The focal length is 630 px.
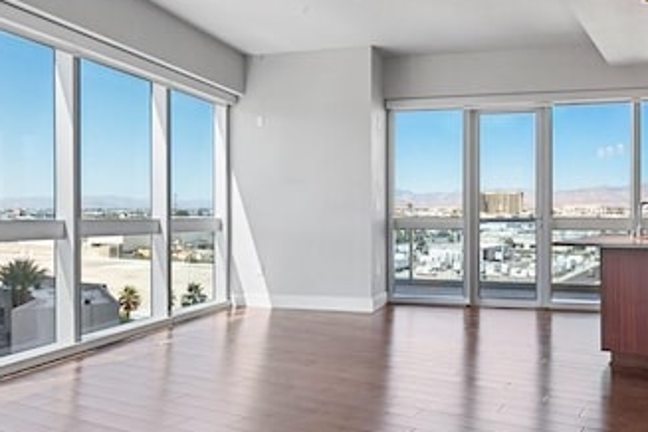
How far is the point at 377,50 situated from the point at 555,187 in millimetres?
2631

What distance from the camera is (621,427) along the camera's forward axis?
3.14 m

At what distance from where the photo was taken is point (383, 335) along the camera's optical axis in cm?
570

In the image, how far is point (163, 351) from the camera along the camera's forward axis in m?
5.26

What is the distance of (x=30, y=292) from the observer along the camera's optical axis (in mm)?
4995

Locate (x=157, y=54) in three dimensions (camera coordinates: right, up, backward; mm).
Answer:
(-1495, 1471, -5962)

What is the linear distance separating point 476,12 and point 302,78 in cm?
231

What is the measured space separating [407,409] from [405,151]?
15.5ft

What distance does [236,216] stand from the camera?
7726 mm

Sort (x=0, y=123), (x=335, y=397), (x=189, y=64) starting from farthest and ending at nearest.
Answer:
(x=189, y=64), (x=0, y=123), (x=335, y=397)

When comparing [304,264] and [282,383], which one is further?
[304,264]

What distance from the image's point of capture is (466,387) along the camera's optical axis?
3.96 meters

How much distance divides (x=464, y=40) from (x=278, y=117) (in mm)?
2301

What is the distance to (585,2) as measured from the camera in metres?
4.55

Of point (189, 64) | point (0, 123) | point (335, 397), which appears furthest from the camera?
point (189, 64)

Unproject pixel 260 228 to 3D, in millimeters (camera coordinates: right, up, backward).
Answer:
(-727, -152, -7602)

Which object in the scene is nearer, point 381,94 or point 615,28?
point 615,28

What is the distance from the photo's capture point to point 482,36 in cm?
664

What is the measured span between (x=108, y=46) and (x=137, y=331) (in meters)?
2.52

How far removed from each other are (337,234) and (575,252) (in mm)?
2801

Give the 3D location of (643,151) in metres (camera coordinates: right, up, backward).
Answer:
(3.63, 0.73, -6.90)

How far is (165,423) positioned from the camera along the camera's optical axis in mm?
3461
